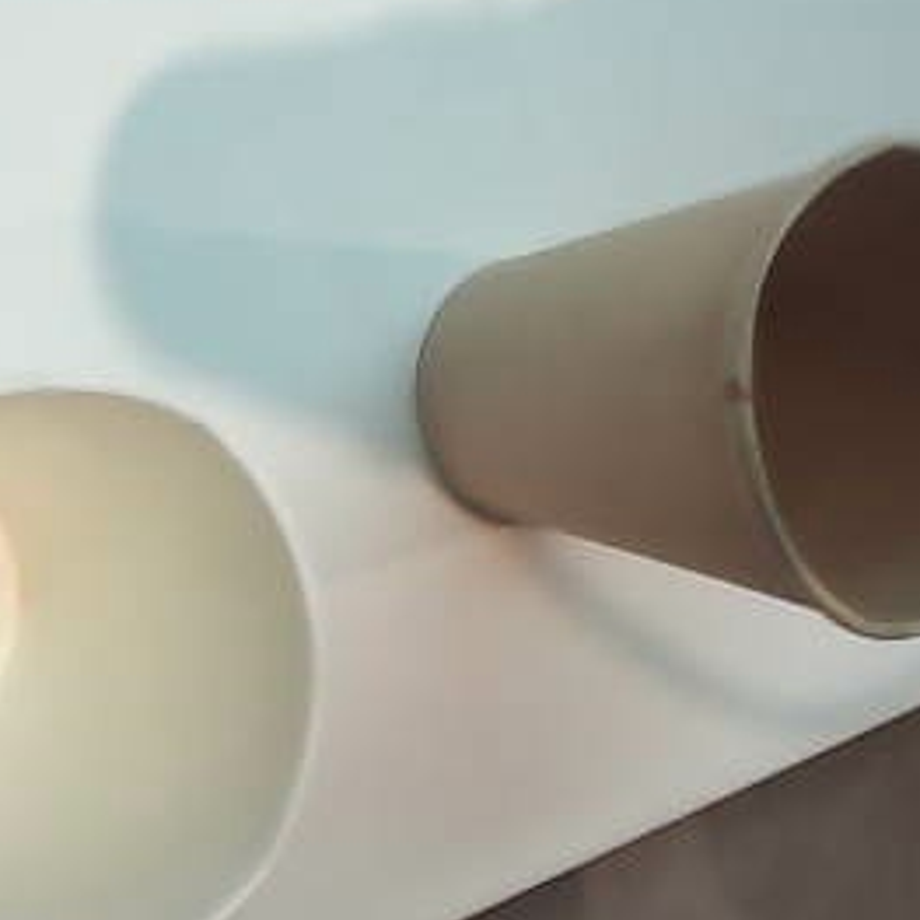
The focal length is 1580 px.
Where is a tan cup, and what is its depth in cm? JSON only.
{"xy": [785, 390], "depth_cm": 30.2}
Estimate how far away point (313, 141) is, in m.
0.300
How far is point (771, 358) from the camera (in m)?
0.304
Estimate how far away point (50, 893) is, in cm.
20.5
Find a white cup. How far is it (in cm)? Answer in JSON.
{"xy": [5, 627], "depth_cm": 27.5}
